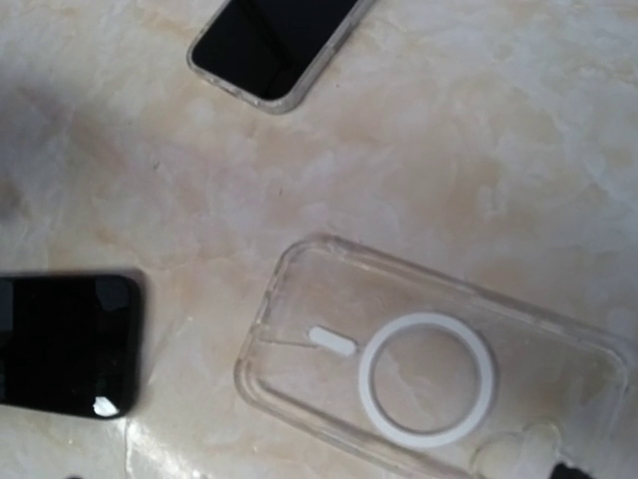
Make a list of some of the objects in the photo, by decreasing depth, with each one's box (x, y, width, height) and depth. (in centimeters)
1. black smartphone: [188, 0, 186, 113]; 25.0 cm
2. black smartphone: [0, 274, 143, 145]; 24.2 cm
3. clear phone case: [186, 0, 190, 115]; 24.1 cm
4. clear phone case: [235, 236, 402, 243]; 19.0 cm

